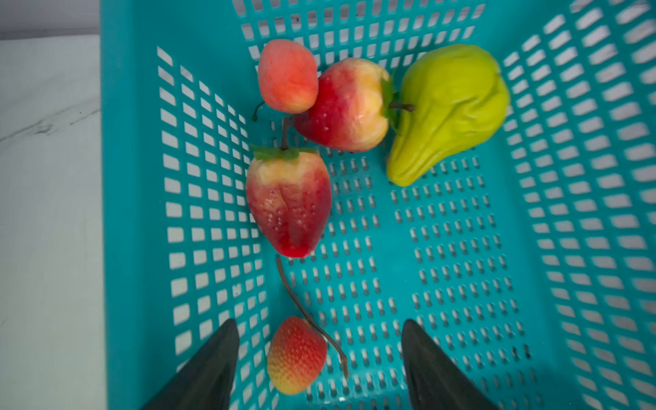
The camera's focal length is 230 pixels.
Operator: What lateral offset do the fingertips have to make up to be aligned with the teal lattice basket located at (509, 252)? Answer in mm.
Robot: 142 mm right.
Operator: Horizontal alignment with the red-and-yellow fruit located at (344, 123) requires moving which way, left or right?
Robot: Right.
Operator: Which side would I find the red fruit located at (299, 347) on relative to my fingers, left or right?
Robot: Left.
Operator: The teal lattice basket: how far in front of the fingers, along the direction the hand points? Answer in mm.
Robot: Approx. 76 mm.
